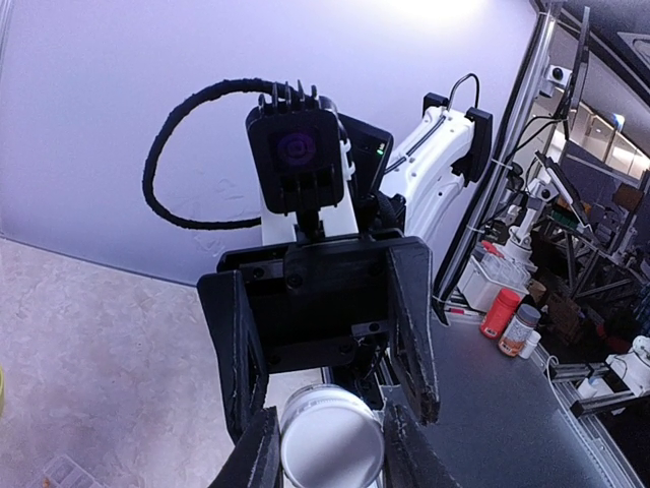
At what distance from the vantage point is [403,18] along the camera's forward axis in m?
0.523

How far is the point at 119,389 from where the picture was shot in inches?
14.34

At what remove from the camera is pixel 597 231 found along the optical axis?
9.772 feet

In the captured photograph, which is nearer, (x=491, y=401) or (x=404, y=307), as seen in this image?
(x=404, y=307)

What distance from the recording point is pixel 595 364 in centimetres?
69.5

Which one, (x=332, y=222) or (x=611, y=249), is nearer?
(x=332, y=222)

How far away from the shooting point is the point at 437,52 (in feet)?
1.820

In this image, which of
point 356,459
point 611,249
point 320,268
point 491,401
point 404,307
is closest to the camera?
point 356,459

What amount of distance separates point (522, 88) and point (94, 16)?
800mm

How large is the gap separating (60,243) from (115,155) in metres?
0.245

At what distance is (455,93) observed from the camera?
1.938 ft

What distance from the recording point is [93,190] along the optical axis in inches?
22.89

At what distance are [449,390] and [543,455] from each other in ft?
0.674

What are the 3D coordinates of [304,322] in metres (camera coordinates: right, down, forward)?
(-0.011, 0.040, 0.179)

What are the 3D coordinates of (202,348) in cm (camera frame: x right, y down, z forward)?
(-17.8, 14.9, 48.2)

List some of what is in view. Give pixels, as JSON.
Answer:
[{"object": "clear box", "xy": [64, 474]}]

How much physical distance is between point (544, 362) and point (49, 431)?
913mm

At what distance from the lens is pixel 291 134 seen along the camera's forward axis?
0.423 feet
